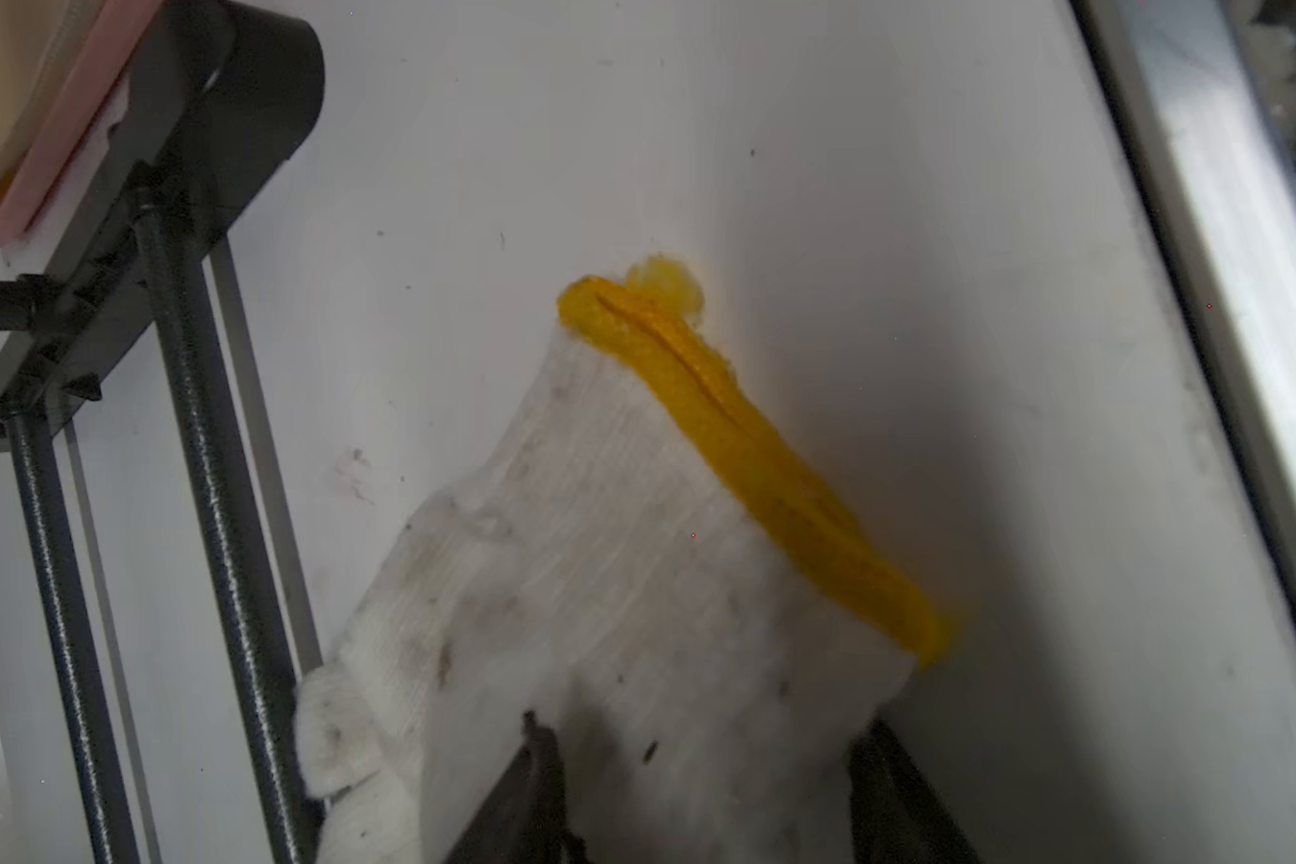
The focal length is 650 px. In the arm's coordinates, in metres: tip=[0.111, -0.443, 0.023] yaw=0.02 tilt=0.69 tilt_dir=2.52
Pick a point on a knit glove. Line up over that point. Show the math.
Knit glove: pixel (630, 539)
Where the gripper would land: (748, 704)
Gap right in the image ≈ -0.015 m
Gap up in the image ≈ 0.026 m
Image right, in the arm's axes = (cos(yaw), sin(yaw)) = (cos(0.02), sin(0.02)) = (1.000, 0.020)
Image up, in the arm's axes = (-sin(yaw), cos(yaw)) = (-0.020, 1.000)
Move = gap right × image right + gap up × image up = -0.015 × (1.000, 0.020) + 0.026 × (-0.020, 1.000) = (-0.016, 0.026) m
New position = tip + move = (0.111, -0.443) + (-0.016, 0.026) = (0.095, -0.417) m
Length of the move = √((-0.016)² + 0.026²) = 0.031 m
Lined up to begin with (within 0.02 m)? 0.031 ≥ 0.02, so no
